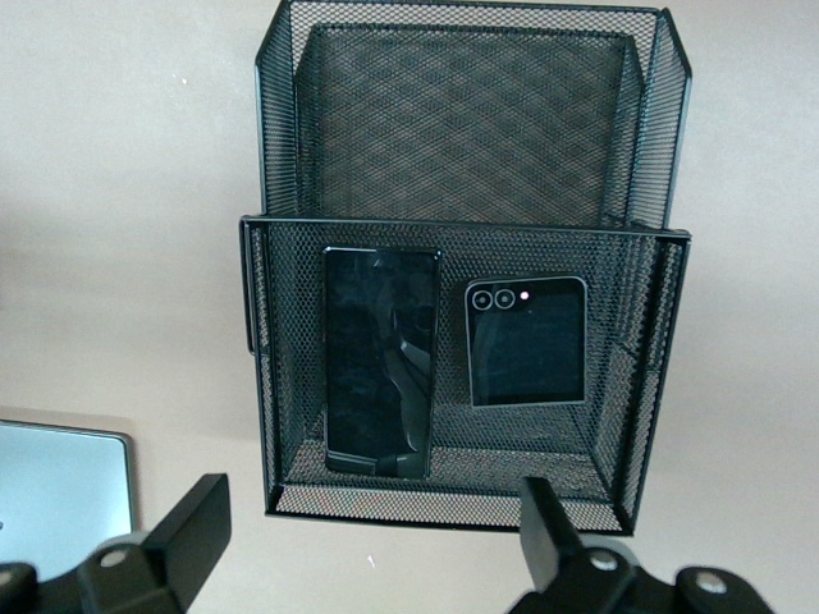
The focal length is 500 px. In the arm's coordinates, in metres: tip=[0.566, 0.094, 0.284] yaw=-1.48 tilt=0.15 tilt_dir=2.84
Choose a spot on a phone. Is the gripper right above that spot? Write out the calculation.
Phone: at (379, 291)
Going straight down, the gripper lands at: (406, 346)
Error right in the picture ~ -0.015 m
Error up in the picture ~ 0.035 m
Picture right, in the arm's axes = (cos(yaw), sin(yaw)) = (cos(-1.48), sin(-1.48)) = (0.091, -0.996)
Picture up, in the arm's axes = (-sin(yaw), cos(yaw)) = (0.996, 0.091)
Move = error right * picture right + error up * picture up = -0.015 * (0.091, -0.996) + 0.035 * (0.996, 0.091) = (0.033, 0.018) m
New position = tip + move = (0.566, 0.094) + (0.033, 0.018) = (0.599, 0.112) m
Distance to move = sqrt(0.033**2 + 0.018**2) = 0.038 m
Lined up (within 0.02 m)? 0.038 >= 0.02, so no
